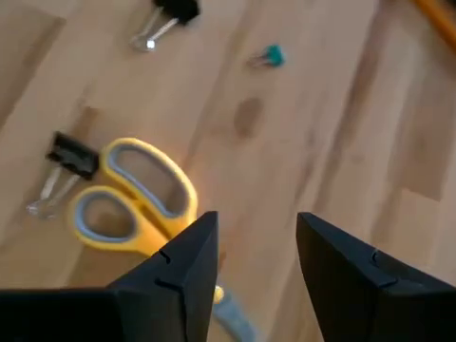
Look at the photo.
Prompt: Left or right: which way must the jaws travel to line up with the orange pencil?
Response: right

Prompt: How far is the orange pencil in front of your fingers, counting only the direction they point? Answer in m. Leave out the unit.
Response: 0.177

